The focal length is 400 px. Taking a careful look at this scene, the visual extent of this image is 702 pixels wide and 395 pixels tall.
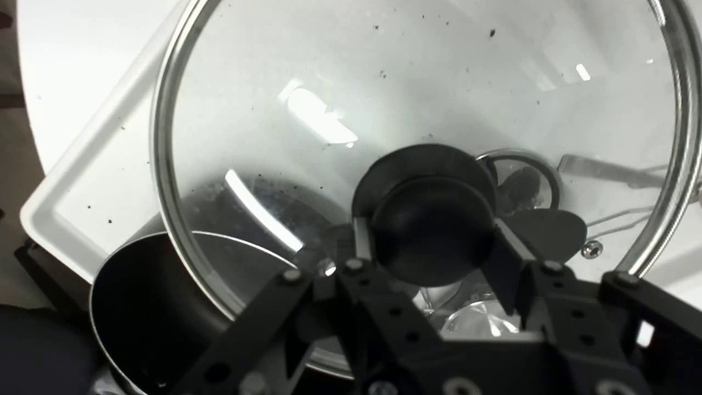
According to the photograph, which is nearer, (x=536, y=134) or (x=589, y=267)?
(x=536, y=134)

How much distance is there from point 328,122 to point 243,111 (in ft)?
0.255

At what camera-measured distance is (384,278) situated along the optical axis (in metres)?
0.119

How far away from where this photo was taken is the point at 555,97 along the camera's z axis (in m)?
0.313

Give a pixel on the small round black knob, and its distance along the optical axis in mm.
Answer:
[429,216], 150 mm

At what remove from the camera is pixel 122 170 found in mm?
412

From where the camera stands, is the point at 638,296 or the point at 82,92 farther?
the point at 82,92

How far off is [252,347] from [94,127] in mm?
375

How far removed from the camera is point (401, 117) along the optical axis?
13.40 inches

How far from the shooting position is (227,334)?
9.4 cm

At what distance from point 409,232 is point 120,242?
1.391 ft

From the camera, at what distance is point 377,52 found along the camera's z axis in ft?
1.045

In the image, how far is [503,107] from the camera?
0.323m

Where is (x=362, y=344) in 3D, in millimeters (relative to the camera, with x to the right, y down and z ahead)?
(2, 38, 106)

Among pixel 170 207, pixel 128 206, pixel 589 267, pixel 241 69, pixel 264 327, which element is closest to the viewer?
pixel 264 327

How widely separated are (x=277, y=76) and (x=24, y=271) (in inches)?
71.37

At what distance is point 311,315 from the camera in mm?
113

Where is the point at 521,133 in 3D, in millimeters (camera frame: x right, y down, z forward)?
(139, -54, 330)
